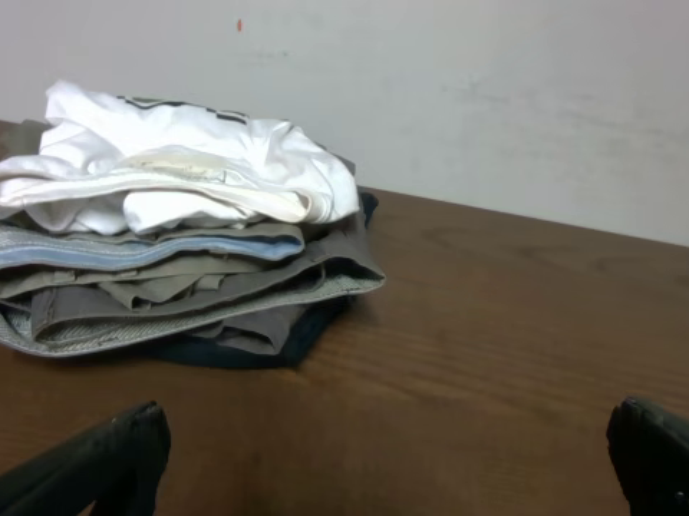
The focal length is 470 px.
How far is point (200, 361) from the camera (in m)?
0.307
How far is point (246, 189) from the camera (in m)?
0.305
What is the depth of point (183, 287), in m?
0.275
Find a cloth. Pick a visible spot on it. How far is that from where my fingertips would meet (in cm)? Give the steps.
Where the fingertips would meet: pixel (386, 423), depth ≈ 9.5 cm
Cloth: pixel (144, 166), depth ≈ 30.5 cm
Forward = object depth − fingertip depth = 30.5 − 9.5 = 21.0 cm
Right of the fingertips ≈ -16.2 cm
Down from the fingertips ≈ -9.4 cm
Total distance = √(forward² + right² + down²) = √(21.0² + (-16.2)² + (-9.4)²) = 28.1 cm
